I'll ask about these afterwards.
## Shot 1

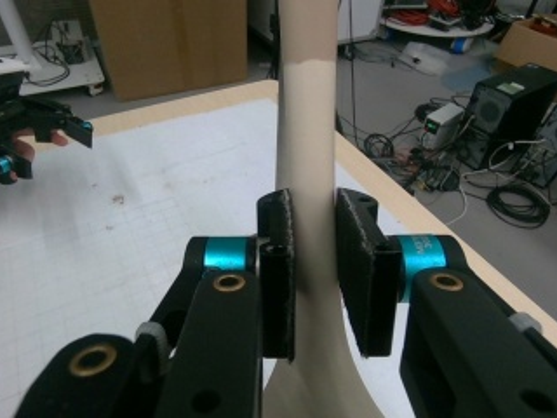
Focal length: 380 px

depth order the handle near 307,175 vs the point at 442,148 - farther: The point at 442,148
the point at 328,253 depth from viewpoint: 10.3 centimetres
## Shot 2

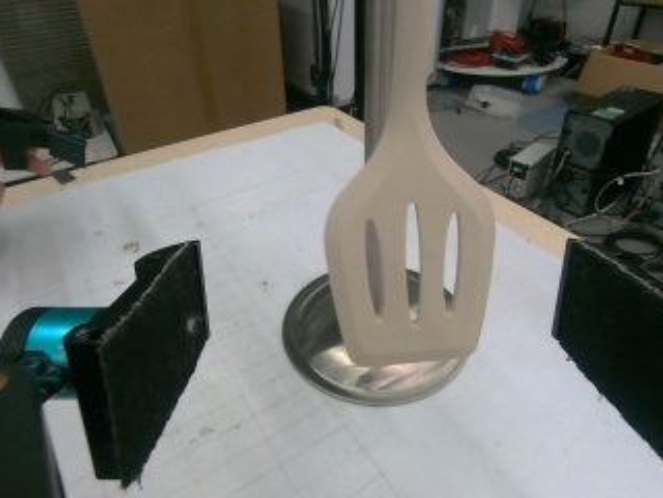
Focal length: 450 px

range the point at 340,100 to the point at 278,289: 201.7 centimetres
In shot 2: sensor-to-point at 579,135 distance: 150.2 centimetres
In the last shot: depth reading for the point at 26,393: 5.7 centimetres
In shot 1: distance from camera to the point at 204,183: 57.4 centimetres
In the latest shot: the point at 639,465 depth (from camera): 26.2 centimetres
